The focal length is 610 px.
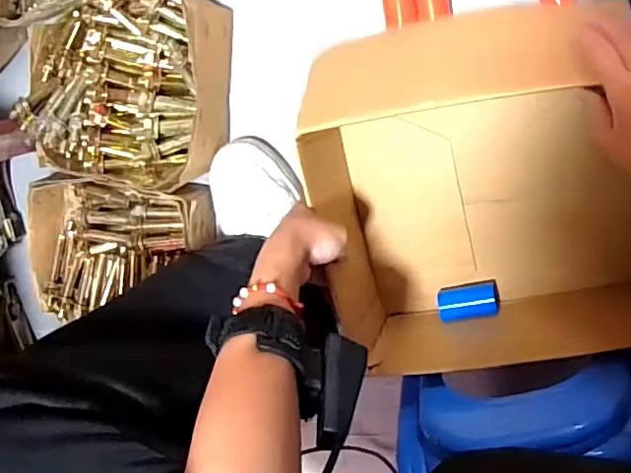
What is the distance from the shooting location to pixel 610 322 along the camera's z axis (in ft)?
1.51

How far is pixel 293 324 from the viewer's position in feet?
1.13

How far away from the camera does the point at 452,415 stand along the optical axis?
1.551 ft

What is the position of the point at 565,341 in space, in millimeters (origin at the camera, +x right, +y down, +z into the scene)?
(201, 88, 460)

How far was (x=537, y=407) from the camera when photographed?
442mm

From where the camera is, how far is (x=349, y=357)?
0.38 meters

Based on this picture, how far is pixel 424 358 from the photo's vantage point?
1.684 ft

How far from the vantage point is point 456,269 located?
551 millimetres

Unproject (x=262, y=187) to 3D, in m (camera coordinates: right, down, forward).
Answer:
(-0.048, -0.042, 0.541)

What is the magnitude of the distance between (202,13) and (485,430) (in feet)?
1.39

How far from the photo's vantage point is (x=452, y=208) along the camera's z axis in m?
0.53

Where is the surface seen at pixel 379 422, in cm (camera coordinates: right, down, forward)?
(6.1, 20.3, 64.9)

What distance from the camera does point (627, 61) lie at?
0.34 metres
